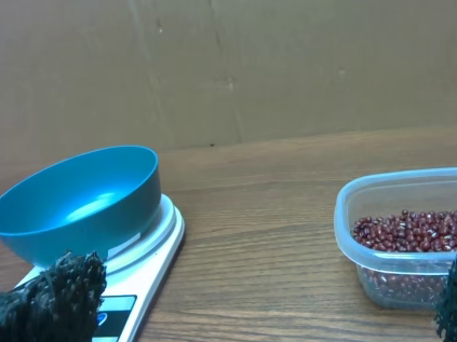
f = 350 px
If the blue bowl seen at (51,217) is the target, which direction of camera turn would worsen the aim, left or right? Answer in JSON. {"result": "right"}
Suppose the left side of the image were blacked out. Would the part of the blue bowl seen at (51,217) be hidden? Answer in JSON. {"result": "yes"}
